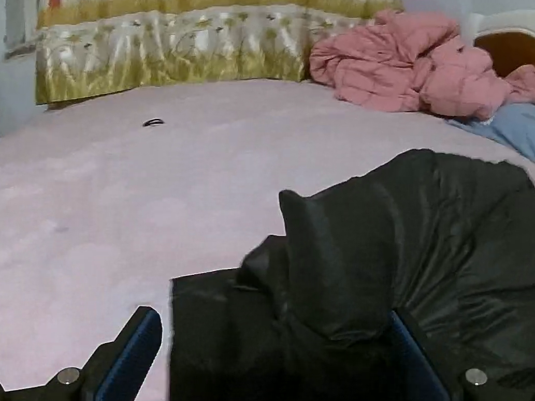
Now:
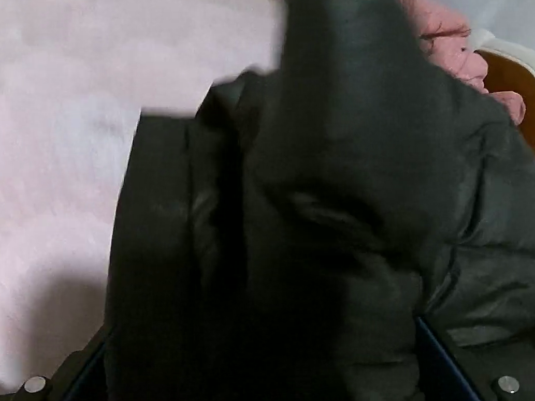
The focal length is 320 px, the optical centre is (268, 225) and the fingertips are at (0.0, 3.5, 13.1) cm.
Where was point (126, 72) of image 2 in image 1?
[153, 241]
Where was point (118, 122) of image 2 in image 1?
[152, 301]
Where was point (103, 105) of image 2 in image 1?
[135, 289]
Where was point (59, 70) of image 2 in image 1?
[95, 259]
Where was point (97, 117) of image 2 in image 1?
[135, 301]
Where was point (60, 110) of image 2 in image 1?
[104, 302]
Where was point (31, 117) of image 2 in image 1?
[82, 313]
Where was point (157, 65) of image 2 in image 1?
[176, 223]
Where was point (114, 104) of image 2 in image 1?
[148, 286]
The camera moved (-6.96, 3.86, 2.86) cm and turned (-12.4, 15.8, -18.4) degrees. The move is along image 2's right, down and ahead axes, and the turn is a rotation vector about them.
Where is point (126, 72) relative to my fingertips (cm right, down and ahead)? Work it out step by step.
Match in image 1: (153, 241)
Lens distortion: too large to triangulate
Depth by eye ≈ 24.5 cm
Right of the camera ≈ -12.8 cm
Down from the camera ≈ -13.9 cm
From the fingertips = (right, down, depth) - fingertips = (-12.8, -13.9, 24.5) - (0.0, 3.5, 13.1) = (-12.8, -17.4, 11.4) cm
Would closing now pinch that exact spot? no
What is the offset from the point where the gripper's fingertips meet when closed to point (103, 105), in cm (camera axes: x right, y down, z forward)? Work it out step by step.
Match in image 1: (135, 289)
Lens distortion: too large to triangulate
Depth by eye ≈ 20.0 cm
Right of the camera ≈ -12.1 cm
Down from the camera ≈ -8.8 cm
From the fingertips = (right, down, depth) - fingertips = (-12.1, -8.8, 20.0) - (0.0, 3.5, 13.1) = (-12.1, -12.3, 6.9) cm
Would closing now pinch that exact spot? no
